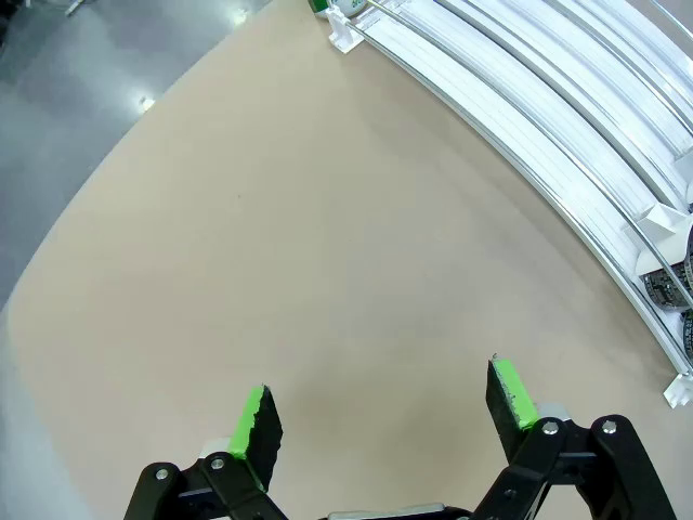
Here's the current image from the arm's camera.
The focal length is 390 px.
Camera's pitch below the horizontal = 77°
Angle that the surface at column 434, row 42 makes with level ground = 1°
